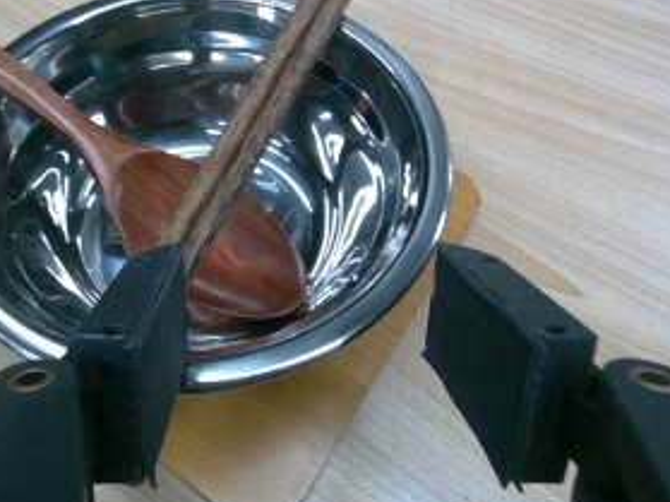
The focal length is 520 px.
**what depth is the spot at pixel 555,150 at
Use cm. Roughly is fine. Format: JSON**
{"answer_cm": 22}

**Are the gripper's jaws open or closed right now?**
The gripper is open, with a wide gap between its jaws.

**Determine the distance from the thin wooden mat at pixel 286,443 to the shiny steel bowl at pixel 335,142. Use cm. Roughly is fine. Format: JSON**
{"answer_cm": 9}

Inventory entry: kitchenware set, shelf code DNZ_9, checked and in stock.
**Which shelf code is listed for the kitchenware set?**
The shelf code listed is DNZ_9.

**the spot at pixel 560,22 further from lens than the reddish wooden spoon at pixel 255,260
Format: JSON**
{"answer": true}

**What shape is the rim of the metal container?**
Round.

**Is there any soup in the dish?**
No, there's no soup.

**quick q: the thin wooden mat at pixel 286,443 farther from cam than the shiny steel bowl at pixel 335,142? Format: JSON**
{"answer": false}

